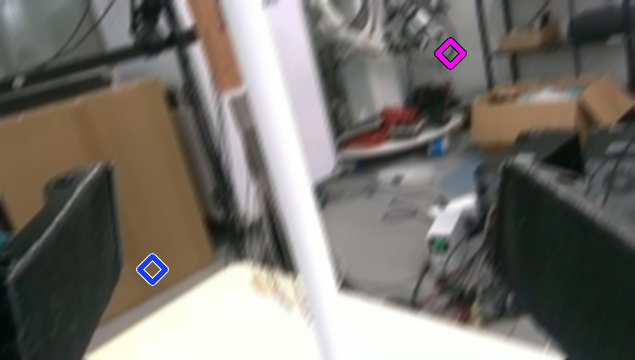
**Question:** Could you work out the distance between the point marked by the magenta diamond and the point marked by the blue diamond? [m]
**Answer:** Approximately 2.50 metres.

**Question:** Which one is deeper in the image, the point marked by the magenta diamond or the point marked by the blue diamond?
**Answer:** The point marked by the magenta diamond.

